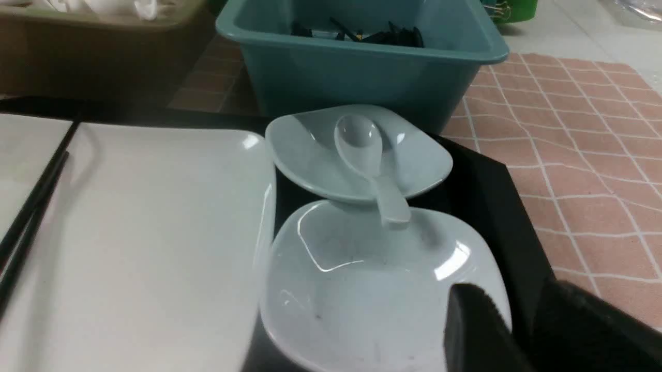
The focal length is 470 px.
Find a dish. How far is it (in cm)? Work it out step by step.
Position in the image: (362, 277)
Edge pixels: (265, 286), (504, 286)
Span in pixels = 504 - 265 = 239 px
Real span ≈ 13.4 cm
Distance = focal length × real span / span in pixels = 470 × 13.4 / 239 = 26.4 cm
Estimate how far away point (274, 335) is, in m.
0.231
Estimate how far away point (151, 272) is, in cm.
27.4
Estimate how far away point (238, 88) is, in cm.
45.6
